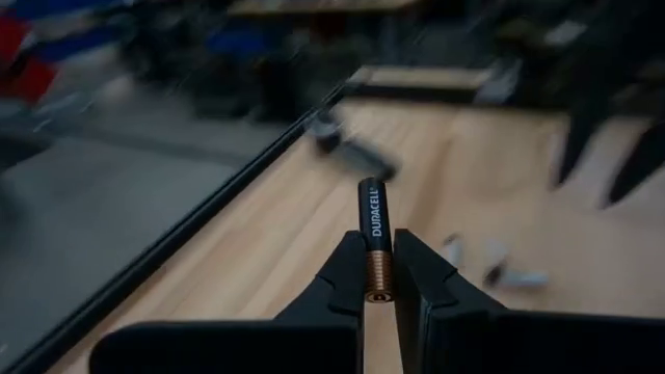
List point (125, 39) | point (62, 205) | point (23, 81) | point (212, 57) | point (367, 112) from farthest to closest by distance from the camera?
point (125, 39) → point (23, 81) → point (212, 57) → point (62, 205) → point (367, 112)

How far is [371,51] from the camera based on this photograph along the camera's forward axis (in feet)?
9.402

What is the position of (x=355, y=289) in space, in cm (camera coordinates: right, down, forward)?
(0.4, 2.0, 6.8)

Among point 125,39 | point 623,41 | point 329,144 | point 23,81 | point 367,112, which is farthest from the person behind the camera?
point 125,39

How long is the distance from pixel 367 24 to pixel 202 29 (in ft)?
5.222

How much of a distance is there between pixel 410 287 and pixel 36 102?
4116 mm

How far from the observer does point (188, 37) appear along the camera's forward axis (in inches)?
133.01

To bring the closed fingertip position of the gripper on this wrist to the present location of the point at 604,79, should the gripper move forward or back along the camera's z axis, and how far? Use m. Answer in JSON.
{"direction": "forward", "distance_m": 0.069}

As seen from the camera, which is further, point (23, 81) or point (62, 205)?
point (23, 81)

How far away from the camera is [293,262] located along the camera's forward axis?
0.378 meters

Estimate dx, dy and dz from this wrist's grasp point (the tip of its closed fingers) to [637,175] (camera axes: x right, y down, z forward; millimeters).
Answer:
(151, -27, 67)

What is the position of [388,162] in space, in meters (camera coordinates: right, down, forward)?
(0.075, -0.039, 0.476)

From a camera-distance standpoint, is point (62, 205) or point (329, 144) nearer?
point (329, 144)

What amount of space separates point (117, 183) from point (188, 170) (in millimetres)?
485

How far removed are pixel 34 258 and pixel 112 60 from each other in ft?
9.567

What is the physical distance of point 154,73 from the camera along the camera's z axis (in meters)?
3.620

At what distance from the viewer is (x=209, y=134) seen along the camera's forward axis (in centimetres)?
272.3

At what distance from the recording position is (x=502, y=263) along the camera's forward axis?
33.9cm

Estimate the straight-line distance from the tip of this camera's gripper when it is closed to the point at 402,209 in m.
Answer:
0.328

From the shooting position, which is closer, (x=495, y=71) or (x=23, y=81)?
(x=495, y=71)

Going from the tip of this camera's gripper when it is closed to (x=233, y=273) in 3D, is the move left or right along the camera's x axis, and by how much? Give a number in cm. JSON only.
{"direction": "left", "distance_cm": 12.3}

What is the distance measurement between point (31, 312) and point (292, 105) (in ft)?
6.123

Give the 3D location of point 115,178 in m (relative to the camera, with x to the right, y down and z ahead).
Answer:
(-1.517, -0.082, 2.312)

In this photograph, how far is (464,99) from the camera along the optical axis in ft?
2.073

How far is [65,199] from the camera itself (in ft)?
7.102

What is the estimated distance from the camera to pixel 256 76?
2449 millimetres

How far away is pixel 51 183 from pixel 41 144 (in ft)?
2.929
